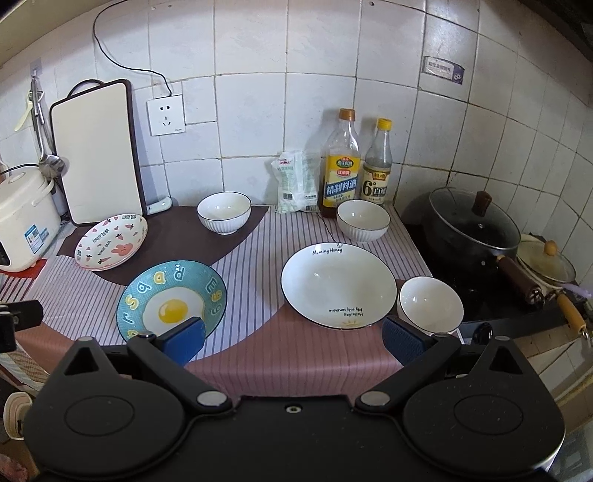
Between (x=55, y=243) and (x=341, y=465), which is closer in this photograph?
(x=341, y=465)

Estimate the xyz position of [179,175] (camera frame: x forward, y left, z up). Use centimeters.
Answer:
(62.9, 27.8, 19.9)

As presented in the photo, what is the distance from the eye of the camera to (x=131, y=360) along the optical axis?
0.077m

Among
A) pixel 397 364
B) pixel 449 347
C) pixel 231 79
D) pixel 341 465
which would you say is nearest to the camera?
pixel 341 465

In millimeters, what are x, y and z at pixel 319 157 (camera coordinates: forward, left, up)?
(618, -67, 231)

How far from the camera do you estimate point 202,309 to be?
0.434 meters

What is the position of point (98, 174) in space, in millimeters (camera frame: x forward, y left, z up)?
(548, 484, 205)

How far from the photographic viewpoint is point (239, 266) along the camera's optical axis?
521 millimetres

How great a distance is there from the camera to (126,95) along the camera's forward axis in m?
0.457

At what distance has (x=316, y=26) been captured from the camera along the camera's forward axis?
413 millimetres

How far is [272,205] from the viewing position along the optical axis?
2.281ft

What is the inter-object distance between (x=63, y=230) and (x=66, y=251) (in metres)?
0.121

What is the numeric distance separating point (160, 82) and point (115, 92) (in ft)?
0.361

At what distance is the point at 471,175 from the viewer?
0.644 metres

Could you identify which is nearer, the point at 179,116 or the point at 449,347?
the point at 449,347

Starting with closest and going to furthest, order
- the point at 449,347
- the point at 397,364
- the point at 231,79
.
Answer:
the point at 449,347 → the point at 397,364 → the point at 231,79

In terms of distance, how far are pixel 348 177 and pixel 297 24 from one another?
35.6cm

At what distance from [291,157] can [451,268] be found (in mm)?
435

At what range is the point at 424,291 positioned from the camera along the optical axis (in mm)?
431

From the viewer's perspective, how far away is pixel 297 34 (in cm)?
42.5

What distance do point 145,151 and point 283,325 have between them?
52.4cm

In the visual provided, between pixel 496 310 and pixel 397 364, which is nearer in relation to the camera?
pixel 397 364

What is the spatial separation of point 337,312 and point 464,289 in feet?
1.115
